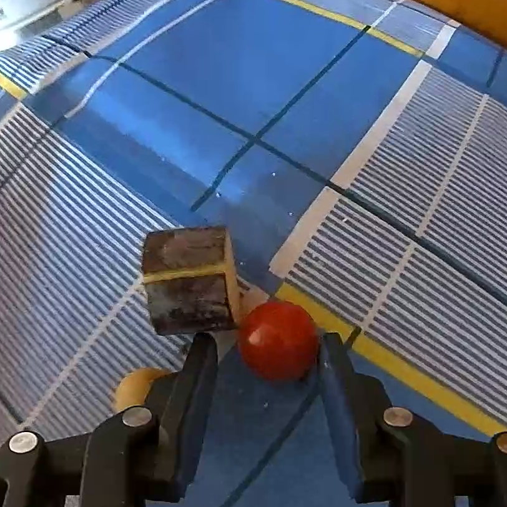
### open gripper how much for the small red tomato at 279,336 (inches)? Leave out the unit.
1.0

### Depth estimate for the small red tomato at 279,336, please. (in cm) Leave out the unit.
11.5

